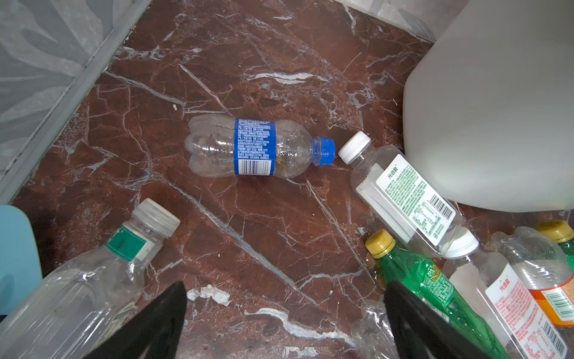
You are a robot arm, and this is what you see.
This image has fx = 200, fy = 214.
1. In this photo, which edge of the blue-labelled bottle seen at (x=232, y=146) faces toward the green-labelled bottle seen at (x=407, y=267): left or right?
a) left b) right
b)
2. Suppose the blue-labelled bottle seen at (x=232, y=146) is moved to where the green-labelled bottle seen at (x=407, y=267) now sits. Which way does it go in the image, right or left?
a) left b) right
b)
